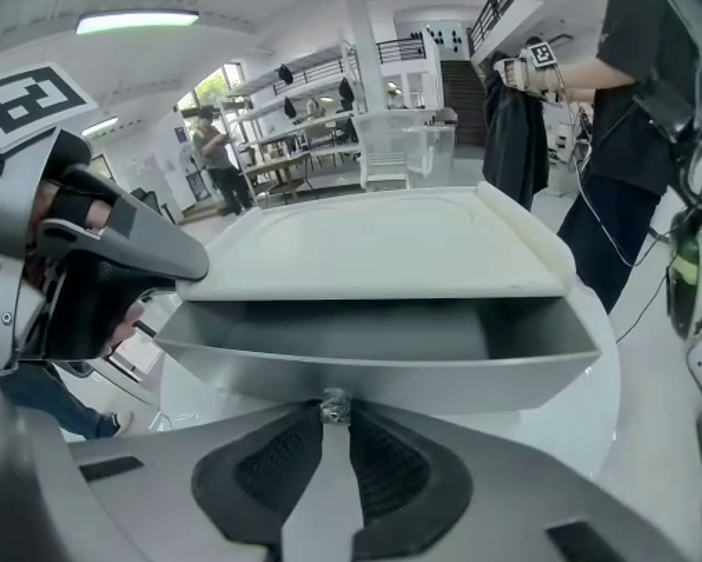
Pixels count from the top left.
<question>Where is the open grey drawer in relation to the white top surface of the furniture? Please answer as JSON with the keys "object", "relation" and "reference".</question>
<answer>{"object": "open grey drawer", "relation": "under", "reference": "white top surface"}</answer>
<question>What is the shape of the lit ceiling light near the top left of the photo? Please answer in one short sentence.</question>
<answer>The ceiling light is a long, narrow rectangle.</answer>
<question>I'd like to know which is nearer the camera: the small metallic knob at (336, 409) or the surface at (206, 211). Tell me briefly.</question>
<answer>Should be the small metallic knob at (336, 409).</answer>
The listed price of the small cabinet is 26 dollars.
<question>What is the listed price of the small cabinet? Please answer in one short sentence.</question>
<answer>The listed price of the small cabinet is 26 dollars.</answer>
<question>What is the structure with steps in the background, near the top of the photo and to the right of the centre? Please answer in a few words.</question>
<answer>A staircase</answer>
